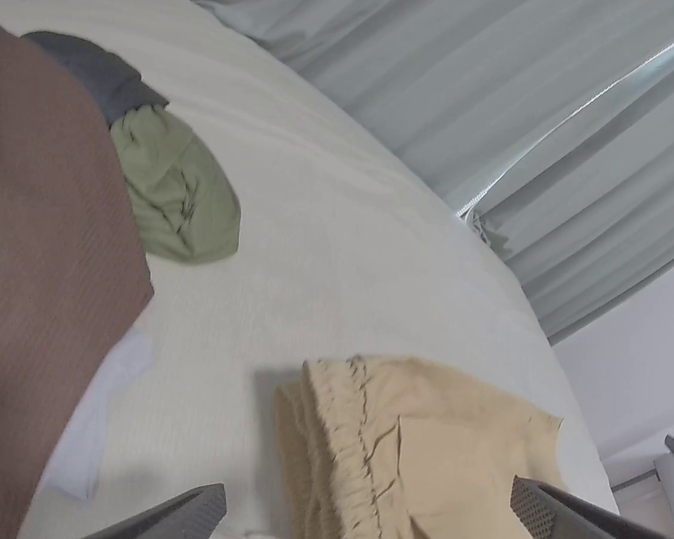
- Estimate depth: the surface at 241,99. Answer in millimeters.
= 455
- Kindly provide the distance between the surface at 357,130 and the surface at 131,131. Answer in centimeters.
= 86.6
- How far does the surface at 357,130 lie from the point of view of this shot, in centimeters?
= 95.5
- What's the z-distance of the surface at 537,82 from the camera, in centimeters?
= 94.6
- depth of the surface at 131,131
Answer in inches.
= 7.2
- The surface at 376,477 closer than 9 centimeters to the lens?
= No
